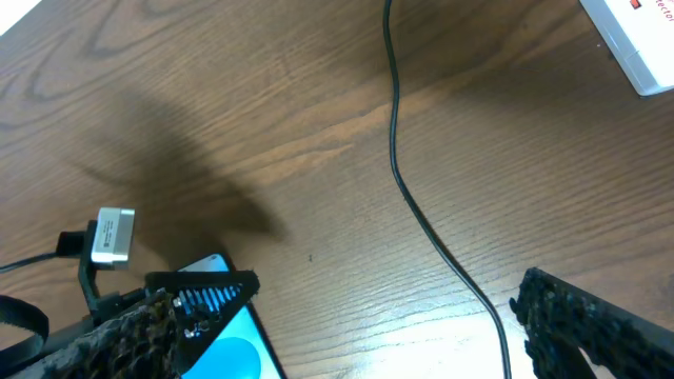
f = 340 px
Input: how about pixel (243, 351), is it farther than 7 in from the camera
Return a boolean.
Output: True
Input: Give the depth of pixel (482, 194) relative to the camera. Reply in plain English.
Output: That's 10.7 in.
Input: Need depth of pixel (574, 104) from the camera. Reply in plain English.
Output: It's about 10.0 in away.
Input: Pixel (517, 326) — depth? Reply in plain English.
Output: Looks like 3.5 in.
